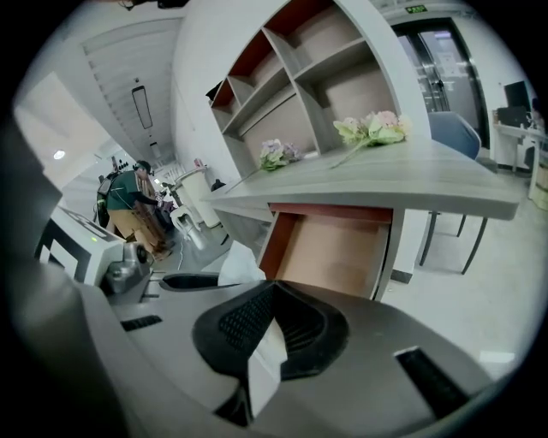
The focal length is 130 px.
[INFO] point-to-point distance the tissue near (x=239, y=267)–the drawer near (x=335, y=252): 163 millimeters.
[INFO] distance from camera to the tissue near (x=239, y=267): 119 millimeters.
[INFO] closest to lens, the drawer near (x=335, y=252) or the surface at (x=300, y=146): The drawer near (x=335, y=252).
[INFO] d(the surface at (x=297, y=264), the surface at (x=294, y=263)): 7 millimeters.
